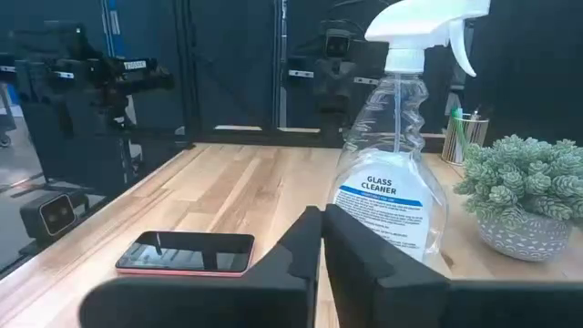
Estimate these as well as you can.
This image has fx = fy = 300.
**If the image is read out row by row starting from the top, is the phone reached before the bottle located at (x=387, y=190)?**
no

**If a spotlight sweeping sideways lit the bottle located at (x=387, y=190) first and then the phone, which way was it moving, left or right?**
left

**Which way, left or right in the image, would the bottle located at (x=387, y=190) be shoved if the phone were pushed straight into it?**
right

**Using a camera frame where z increases straight out from the lens, is the z value of the phone smaller than that of the bottle located at (x=387, y=190)?**
no

**If a background remover erased everything farther away than the nearer of the bottle located at (x=387, y=190) and the phone, would the bottle located at (x=387, y=190) survive?**
yes

**Trimming the picture strip by strip from its top, does the phone survive longer than the bottle located at (x=387, y=190)?**
yes

